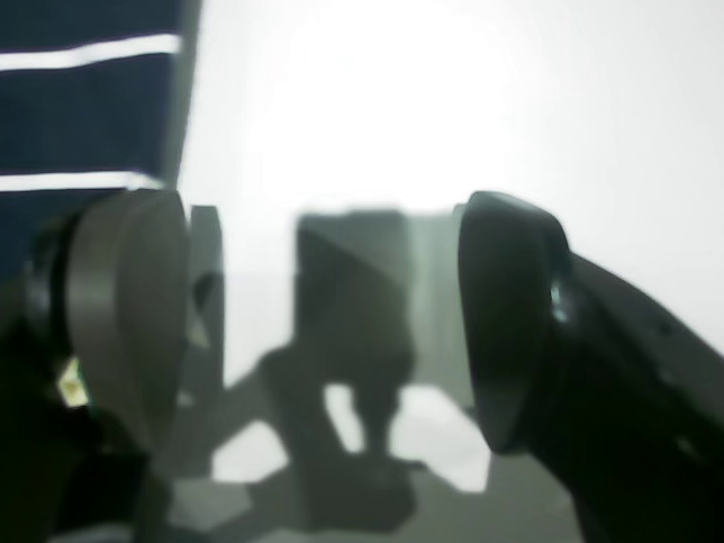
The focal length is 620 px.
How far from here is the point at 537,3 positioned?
14.1cm

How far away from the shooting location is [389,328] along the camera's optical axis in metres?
0.152

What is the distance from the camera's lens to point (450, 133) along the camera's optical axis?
0.476 ft

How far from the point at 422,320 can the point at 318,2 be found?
7.9cm

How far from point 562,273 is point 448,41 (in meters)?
0.082

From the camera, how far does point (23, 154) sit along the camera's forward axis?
14.7 cm

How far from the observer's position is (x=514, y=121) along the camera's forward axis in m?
0.144

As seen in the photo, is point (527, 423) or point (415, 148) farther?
point (415, 148)

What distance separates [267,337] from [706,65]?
121mm

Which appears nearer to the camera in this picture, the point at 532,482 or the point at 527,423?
the point at 527,423

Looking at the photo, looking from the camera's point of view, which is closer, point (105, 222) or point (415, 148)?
point (105, 222)

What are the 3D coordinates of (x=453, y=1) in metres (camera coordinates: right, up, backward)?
(0.021, 0.062, -0.142)

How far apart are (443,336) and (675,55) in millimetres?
84

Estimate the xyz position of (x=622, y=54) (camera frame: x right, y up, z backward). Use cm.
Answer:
(5.9, 5.0, -14.1)

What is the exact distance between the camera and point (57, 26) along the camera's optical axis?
0.144 metres

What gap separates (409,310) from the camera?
151 millimetres

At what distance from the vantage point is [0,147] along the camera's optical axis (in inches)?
5.80

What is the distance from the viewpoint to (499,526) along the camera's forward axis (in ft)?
0.512

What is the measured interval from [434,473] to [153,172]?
101 millimetres

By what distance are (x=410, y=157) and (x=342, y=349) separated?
0.049 m

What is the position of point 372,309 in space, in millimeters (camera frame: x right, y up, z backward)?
(3, -9, -151)
